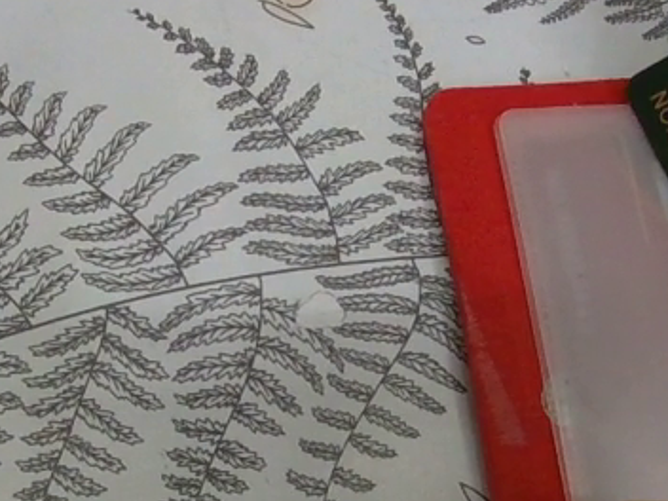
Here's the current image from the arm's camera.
1. Estimate the true distance between point (418, 25) and point (596, 494). (in cm) Round it. Number only.
8
2. I want to know how far point (596, 494) is from the camera. (in cm) Round it. Number only.
11
3. Camera-wise, point (183, 431) or point (532, 50), which is closer?
point (183, 431)
4. Estimate how far from the lens point (259, 73) is. (in cm) Round it. Number only.
13
5. What's the camera depth reading for point (90, 482) in cm? Round it. Number only.
10
